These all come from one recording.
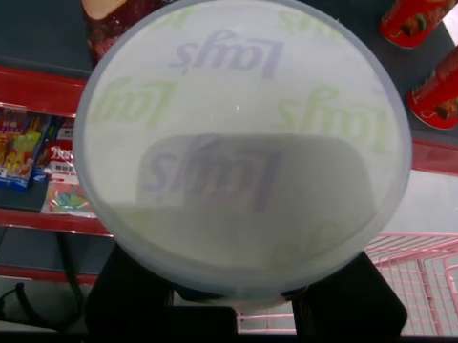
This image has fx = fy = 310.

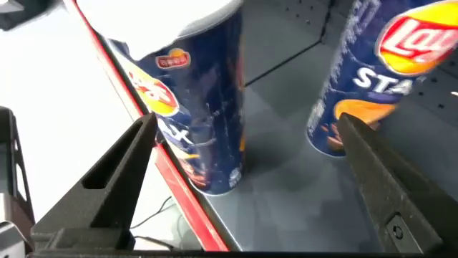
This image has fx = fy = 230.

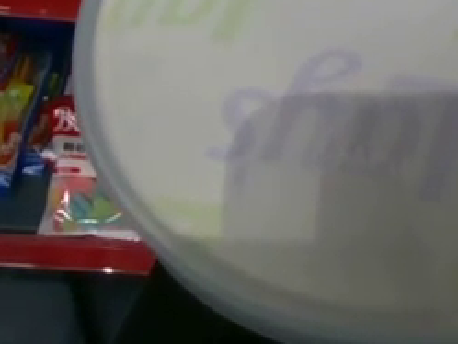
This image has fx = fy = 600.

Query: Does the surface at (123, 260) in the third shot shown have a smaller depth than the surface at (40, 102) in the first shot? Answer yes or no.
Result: No.
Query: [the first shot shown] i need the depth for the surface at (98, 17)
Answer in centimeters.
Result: 23.8
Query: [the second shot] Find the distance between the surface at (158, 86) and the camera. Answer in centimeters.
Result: 10.7
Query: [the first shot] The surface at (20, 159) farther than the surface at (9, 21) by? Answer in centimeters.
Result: 32.3
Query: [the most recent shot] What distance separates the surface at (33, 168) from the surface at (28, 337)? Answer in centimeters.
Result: 43.5
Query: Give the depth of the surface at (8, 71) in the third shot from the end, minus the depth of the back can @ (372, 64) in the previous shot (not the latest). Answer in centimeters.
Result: 12.6
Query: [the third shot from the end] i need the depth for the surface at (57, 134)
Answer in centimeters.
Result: 69.1
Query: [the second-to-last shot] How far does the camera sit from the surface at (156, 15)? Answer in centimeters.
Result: 7.8
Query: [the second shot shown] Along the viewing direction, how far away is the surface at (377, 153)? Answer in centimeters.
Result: 9.2
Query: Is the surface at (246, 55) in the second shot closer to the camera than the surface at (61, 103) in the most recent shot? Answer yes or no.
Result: Yes.
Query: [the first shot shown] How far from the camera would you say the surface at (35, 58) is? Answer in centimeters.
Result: 29.4
